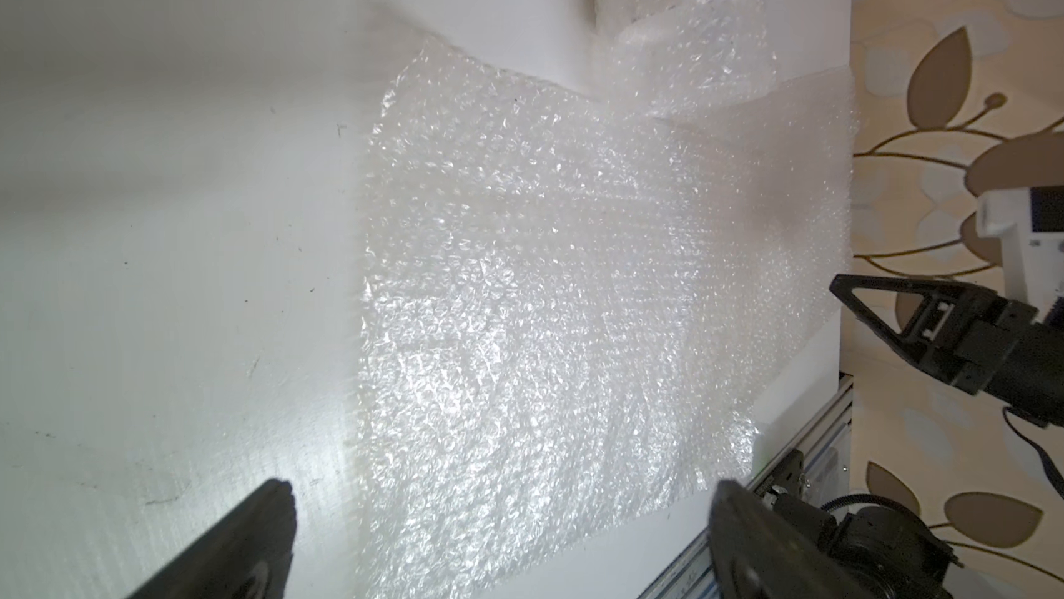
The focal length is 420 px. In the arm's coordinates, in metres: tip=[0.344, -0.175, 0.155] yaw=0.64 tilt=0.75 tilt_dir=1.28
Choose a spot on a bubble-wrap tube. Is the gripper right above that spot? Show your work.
Bubble-wrap tube: at (685, 56)
Where the gripper would land: (336, 362)
Offset right in the image ≈ 0.203 m
Offset up in the image ≈ 0.163 m
Image right, in the arm's axes = (cos(yaw), sin(yaw)) = (cos(0.64), sin(0.64)) = (0.802, 0.597)
Image up, in the arm's axes = (-sin(yaw), cos(yaw)) = (-0.597, 0.802)
Move = offset right × image right + offset up × image up = 0.203 × (0.802, 0.597) + 0.163 × (-0.597, 0.802) = (0.065, 0.252) m
Target = tip + move = (0.344, -0.175) + (0.065, 0.252) = (0.409, 0.077) m
Length of the move = √(0.065² + 0.252²) = 0.260 m
Lined up (within 0.02 m)? 0.260 ≥ 0.02, so no
